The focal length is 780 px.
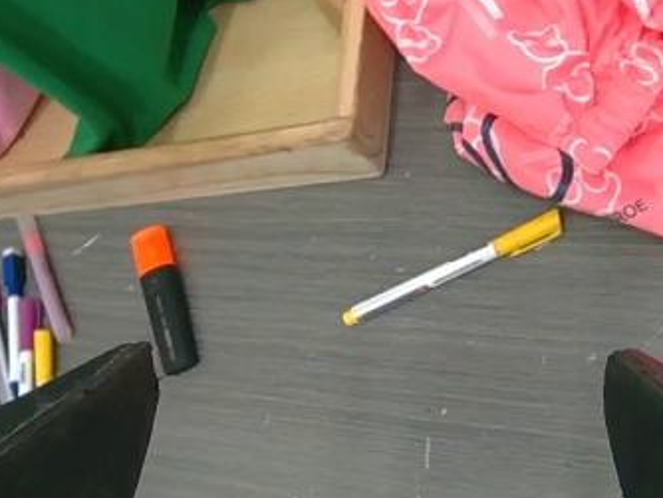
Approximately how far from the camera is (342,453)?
0.451 metres

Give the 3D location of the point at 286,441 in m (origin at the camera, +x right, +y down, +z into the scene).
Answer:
(-0.026, 0.116, 0.469)

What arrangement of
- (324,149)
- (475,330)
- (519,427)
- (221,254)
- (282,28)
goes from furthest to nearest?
(282,28)
(221,254)
(324,149)
(475,330)
(519,427)

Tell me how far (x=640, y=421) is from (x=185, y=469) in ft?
1.344

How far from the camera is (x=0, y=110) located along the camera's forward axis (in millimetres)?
632

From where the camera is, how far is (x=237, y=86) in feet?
1.894

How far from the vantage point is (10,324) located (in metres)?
0.589

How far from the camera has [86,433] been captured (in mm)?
119

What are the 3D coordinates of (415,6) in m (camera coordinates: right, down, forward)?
(0.050, -0.142, 0.460)

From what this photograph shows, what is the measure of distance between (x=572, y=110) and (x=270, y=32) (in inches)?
10.23

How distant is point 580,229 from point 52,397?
1.208ft

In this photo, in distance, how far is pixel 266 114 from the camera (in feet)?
1.827

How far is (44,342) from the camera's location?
0.567m

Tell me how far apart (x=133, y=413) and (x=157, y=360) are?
40.0 centimetres

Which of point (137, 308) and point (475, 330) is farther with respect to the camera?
point (137, 308)

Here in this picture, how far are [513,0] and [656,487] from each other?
360mm

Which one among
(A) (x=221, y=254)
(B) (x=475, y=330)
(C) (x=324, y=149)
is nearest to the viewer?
(B) (x=475, y=330)

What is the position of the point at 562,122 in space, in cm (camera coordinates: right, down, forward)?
(12.2, -6.7, 40.5)

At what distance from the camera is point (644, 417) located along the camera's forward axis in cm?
12.2

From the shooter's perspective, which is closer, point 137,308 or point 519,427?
point 519,427

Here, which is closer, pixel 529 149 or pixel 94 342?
pixel 529 149

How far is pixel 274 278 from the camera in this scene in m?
0.513

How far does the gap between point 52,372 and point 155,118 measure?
0.195 m
